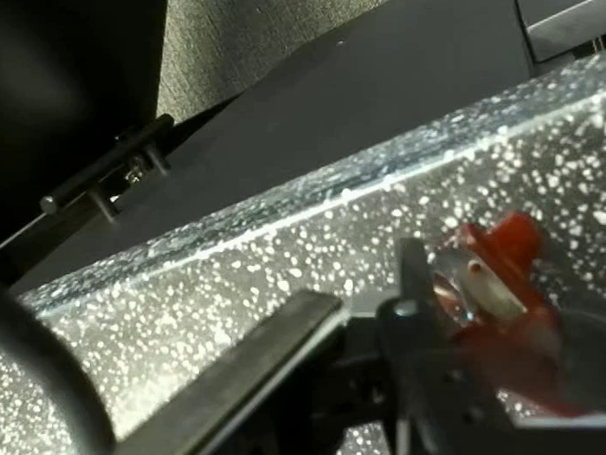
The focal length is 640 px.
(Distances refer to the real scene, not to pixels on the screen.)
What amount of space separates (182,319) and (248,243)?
4.2 centimetres

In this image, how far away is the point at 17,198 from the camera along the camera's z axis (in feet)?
2.566

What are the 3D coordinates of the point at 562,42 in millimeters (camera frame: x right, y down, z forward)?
(136, -98, 320)

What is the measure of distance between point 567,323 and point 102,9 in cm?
81.3

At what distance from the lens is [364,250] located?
18.7cm

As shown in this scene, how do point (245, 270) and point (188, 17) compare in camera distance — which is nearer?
point (245, 270)

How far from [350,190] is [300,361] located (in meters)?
0.082

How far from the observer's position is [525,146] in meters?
0.159

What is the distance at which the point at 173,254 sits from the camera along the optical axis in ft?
0.708

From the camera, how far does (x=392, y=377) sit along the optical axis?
10.7cm

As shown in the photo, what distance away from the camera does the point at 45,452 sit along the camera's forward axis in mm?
282

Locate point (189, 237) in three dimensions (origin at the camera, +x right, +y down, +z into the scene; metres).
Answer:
(-0.038, 0.003, 0.221)

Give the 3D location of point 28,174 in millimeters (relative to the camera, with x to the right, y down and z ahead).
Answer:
(-318, -62, 786)

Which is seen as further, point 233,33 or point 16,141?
point 233,33

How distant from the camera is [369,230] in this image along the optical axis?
0.184m

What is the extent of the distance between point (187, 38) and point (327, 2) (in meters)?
0.254

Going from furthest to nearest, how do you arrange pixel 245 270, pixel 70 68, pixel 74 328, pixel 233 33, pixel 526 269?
pixel 233 33 → pixel 70 68 → pixel 74 328 → pixel 245 270 → pixel 526 269

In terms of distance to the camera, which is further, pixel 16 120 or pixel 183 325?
pixel 16 120

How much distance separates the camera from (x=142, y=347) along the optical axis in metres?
0.234

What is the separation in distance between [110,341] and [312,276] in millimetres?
86

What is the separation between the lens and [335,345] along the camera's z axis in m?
0.115

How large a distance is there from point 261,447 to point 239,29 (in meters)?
1.047

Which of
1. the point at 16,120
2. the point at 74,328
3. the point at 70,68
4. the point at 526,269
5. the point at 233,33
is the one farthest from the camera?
the point at 233,33
